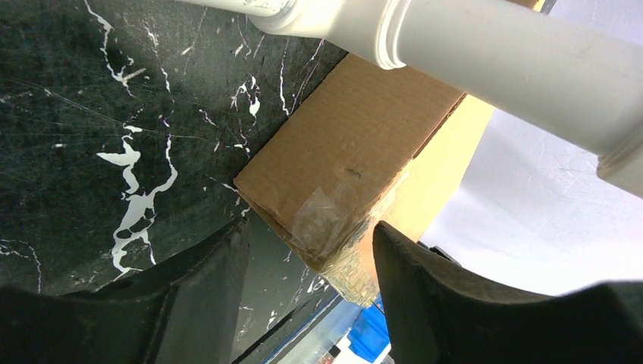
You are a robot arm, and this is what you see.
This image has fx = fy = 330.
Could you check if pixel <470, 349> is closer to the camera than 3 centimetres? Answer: No.
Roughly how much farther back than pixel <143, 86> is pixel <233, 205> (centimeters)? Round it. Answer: Around 7 centimetres.
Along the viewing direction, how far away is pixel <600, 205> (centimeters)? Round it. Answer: Around 64 centimetres.
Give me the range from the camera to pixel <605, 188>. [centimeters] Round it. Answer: Around 62 centimetres.
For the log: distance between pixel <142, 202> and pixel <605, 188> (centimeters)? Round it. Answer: Around 79 centimetres.
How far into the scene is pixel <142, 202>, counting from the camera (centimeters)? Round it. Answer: Around 13 centimetres.
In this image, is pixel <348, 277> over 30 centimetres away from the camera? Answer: No.
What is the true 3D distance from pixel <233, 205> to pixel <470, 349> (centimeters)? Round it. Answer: Around 14 centimetres.
